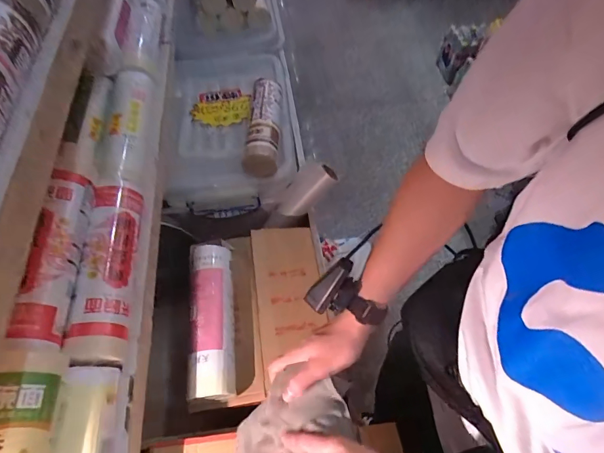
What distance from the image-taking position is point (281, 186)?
769mm

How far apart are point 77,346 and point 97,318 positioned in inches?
1.32

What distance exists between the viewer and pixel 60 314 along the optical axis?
1.265 feet

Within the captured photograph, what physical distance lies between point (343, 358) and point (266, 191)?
0.431m

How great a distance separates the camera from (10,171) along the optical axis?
0.254 m

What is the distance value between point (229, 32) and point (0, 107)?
87.6 cm

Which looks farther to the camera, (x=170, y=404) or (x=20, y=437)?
(x=170, y=404)

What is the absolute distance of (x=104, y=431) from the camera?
1.192 ft

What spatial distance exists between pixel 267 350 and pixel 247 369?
4.2 cm

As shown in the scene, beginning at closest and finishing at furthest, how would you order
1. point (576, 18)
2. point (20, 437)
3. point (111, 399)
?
point (576, 18) → point (20, 437) → point (111, 399)

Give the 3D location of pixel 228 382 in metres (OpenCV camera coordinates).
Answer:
(-0.104, 0.219, 0.518)

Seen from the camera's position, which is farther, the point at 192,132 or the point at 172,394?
the point at 192,132

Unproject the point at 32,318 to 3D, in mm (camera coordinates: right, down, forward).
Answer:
(-265, 90, 363)

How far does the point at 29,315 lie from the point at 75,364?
0.067 metres

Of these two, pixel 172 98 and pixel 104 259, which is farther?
pixel 172 98

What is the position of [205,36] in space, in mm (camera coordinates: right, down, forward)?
(-263, -520, 1009)

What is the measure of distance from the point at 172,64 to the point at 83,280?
629 mm

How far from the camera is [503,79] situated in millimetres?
302

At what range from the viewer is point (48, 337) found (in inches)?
14.44

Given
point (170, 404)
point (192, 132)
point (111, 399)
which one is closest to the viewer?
point (111, 399)

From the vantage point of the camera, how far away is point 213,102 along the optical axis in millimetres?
866

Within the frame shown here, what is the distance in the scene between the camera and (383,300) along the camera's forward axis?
0.426 metres

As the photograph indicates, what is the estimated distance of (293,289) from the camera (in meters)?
0.651
